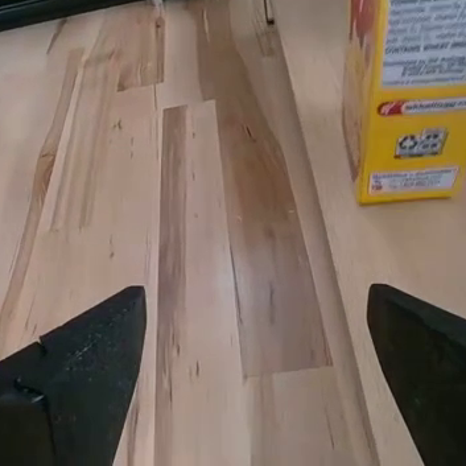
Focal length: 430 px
Determine if the end effector, advanced 6.6 centimetres along its pointing direction, would still be short of the yellow box @ (429, 36). Write 1 for yes and 0 for no.
1
How far left/right must the TCP travel to sit in line with the yellow box @ (429, 36)? In centimeters, please.
right 7.3
Up or down relative to the camera picture to get the arm pointing at the yellow box @ (429, 36)?
up
